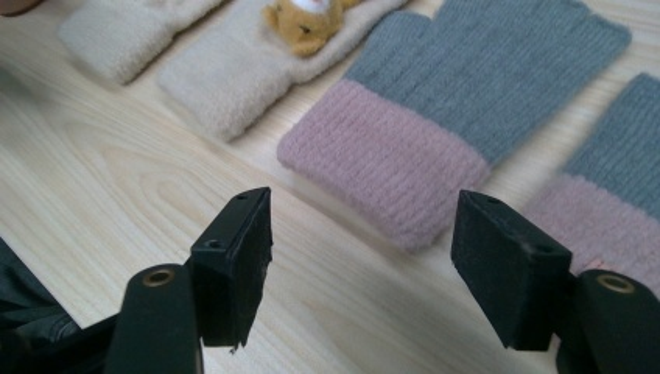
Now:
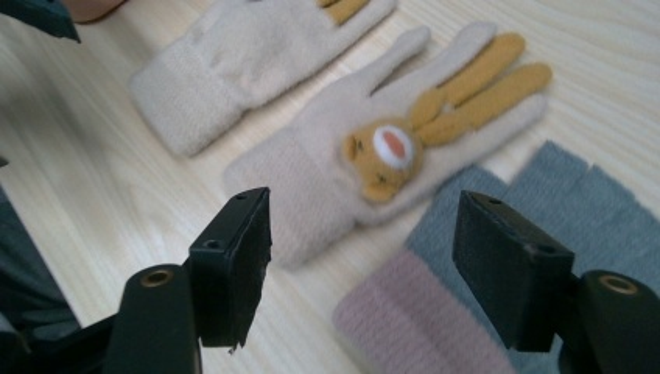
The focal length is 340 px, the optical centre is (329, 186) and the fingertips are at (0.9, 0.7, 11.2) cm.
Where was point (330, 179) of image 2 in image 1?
[259, 53]
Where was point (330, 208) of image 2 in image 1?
[262, 68]
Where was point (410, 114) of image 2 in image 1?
out of view
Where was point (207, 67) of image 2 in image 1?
[132, 2]
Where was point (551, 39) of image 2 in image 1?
out of view
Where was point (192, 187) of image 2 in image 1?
[129, 108]
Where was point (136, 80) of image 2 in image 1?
[62, 27]
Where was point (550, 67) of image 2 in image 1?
out of view
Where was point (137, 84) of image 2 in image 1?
[64, 29]
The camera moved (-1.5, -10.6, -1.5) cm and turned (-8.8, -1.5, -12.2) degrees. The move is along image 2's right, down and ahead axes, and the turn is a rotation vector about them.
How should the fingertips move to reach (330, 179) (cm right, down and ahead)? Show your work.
In image 1: (259, 53)
Lens distortion: small
Without the rotation = (259, 53) rotated by (8.8, 1.5, 12.2) degrees = (301, -23)
Shift in y = -23 - 179 = -202 px
Pixels from centre = -23 - 186 = -209 px
Depth = (focal length * move down - pixels from centre * move ahead) / shift = (340 * (-10.6) - (-209) * (-1.5)) / (-202) = (-3604 - 313.5) / (-202) = -3917.5 / (-202) = 19.4 cm
Right of the camera = (x - centre x) * depth / focal length = (330 - 329) * 19.4 / 340 = 0.1 cm
Down from the camera = (y - centre y) * depth / focal length = (179 - 186) * 19.4 / 340 = -0.4 cm
Offset = (right, down, depth) - fingertips = (0.1, -0.4, 19.4) - (0.9, 0.7, 11.2) = (-0.8, -1.1, 8.2) cm
Between the fingers? no
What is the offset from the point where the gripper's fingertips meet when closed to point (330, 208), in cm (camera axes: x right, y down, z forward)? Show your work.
In image 1: (262, 68)
Lens distortion: small
Without the rotation = (262, 68) rotated by (8.8, 1.5, 12.2) degrees = (301, -5)
Shift in y = -5 - 208 = -213 px
Pixels from centre = -5 - 186 = -191 px
Depth = (focal length * move down - pixels from centre * move ahead) / shift = (340 * (-10.6) - (-191) * (-1.5)) / (-213) = (-3604 - 286.5) / (-213) = -3890.5 / (-213) = 18.3 cm
Right of the camera = (x - centre x) * depth / focal length = (330 - 329) * 18.3 / 340 = 0.1 cm
Down from the camera = (y - centre y) * depth / focal length = (208 - 186) * 18.3 / 340 = 1.2 cm
Offset = (right, down, depth) - fingertips = (0.1, 1.2, 18.3) - (0.9, 0.7, 11.2) = (-0.8, 0.5, 7.1) cm
Between the fingers? no
